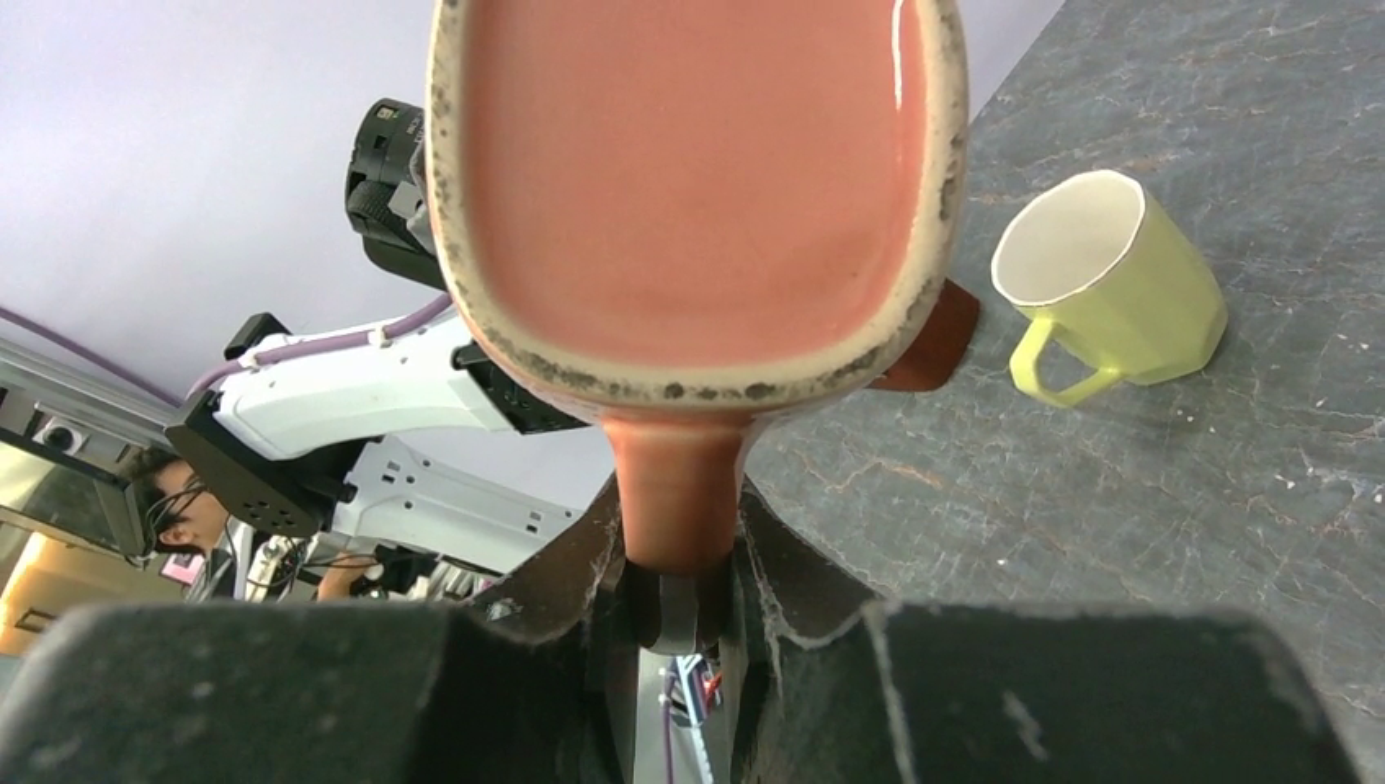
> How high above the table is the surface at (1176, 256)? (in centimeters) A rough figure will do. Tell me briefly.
The surface at (1176, 256) is 8 cm above the table.
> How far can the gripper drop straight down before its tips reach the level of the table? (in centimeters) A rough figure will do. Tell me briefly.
The fingertips are 31 cm off the table.
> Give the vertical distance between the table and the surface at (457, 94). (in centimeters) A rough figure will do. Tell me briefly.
Measured up from the table, the surface at (457, 94) is at 38 cm.
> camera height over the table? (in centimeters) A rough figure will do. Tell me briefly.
The camera is 38 cm above the table.
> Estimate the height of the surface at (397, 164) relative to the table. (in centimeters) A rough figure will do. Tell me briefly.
Relative to the table, the height of the surface at (397, 164) is 40 cm.
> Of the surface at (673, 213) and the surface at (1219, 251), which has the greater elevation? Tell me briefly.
Of the surface at (673, 213) and the surface at (1219, 251), the surface at (673, 213) is higher.
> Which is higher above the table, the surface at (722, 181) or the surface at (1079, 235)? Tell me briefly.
Of the surface at (722, 181) and the surface at (1079, 235), the surface at (722, 181) is higher.
